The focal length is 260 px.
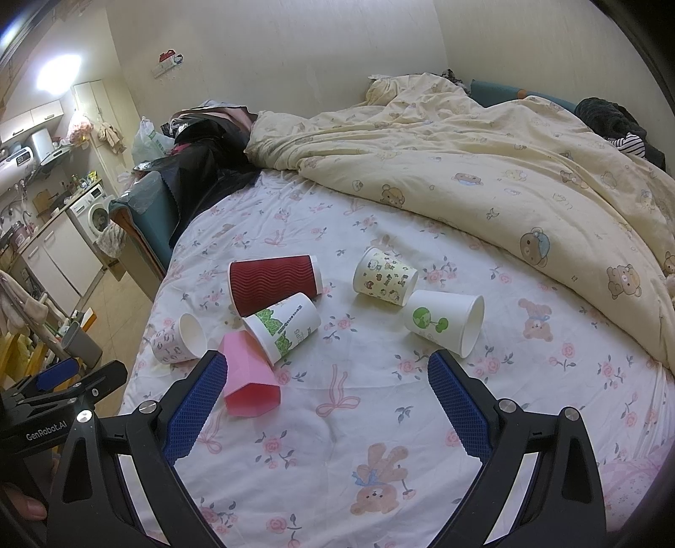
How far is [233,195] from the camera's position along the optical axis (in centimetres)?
76.4

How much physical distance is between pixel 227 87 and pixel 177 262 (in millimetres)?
1351

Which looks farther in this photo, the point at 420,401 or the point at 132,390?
the point at 132,390

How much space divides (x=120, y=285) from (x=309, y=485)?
7.169 ft

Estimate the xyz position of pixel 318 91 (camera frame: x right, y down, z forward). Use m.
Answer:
(-0.052, -1.150, 1.275)

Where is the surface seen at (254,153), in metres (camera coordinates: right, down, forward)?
(-0.296, -0.519, 0.941)

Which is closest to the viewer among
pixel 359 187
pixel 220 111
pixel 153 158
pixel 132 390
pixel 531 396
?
pixel 531 396

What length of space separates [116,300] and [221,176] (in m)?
1.378

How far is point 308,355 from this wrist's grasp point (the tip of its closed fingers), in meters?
0.201

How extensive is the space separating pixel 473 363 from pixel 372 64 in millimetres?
1657

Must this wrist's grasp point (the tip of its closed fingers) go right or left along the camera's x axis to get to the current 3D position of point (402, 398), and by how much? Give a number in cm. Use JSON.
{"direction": "right", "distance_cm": 8.1}

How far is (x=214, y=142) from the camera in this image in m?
0.954

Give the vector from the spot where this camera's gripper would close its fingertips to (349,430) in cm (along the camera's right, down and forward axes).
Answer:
(2.2, 12.1, 11.0)

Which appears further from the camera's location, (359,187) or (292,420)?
(359,187)

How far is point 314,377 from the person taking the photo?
0.975 feet

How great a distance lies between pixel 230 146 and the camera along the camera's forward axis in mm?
1002

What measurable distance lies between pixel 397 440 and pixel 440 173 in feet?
1.433

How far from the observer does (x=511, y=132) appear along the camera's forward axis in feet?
1.714

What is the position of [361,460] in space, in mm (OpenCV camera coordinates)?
(34, 179, 212)

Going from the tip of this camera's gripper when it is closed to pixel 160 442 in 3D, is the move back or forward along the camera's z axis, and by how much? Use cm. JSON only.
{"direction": "back", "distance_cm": 7.4}

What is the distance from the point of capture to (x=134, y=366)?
1.112 feet

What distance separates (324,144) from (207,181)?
48.5 centimetres

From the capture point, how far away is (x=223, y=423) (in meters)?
0.266

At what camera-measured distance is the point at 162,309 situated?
16.66 inches

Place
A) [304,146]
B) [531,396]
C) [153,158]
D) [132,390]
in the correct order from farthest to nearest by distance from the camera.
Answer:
[153,158], [304,146], [132,390], [531,396]

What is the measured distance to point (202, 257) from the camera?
1.737ft
